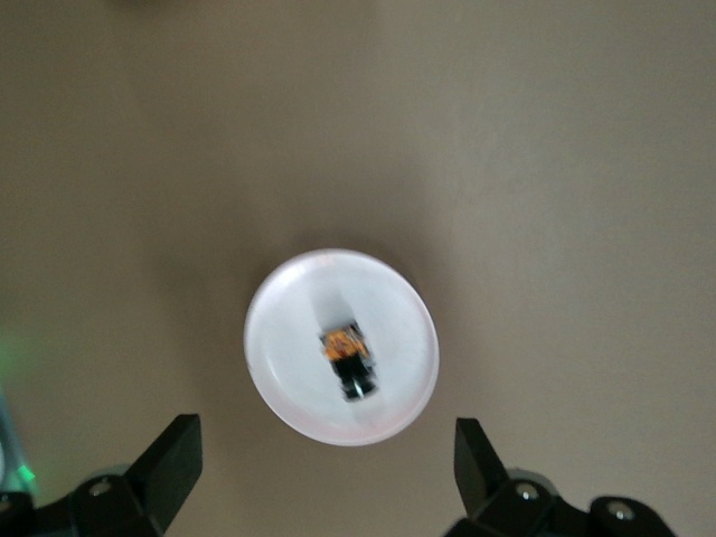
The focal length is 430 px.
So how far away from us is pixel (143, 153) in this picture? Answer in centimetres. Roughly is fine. 44 cm.
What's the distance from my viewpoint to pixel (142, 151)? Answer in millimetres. Its depth is about 439 mm.
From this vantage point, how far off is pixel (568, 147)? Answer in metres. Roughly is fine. Estimated at 0.36 m.
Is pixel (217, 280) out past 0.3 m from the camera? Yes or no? yes
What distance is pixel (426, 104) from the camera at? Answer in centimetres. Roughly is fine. It's 38 cm away.
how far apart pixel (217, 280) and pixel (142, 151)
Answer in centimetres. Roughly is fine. My estimate is 15 cm.
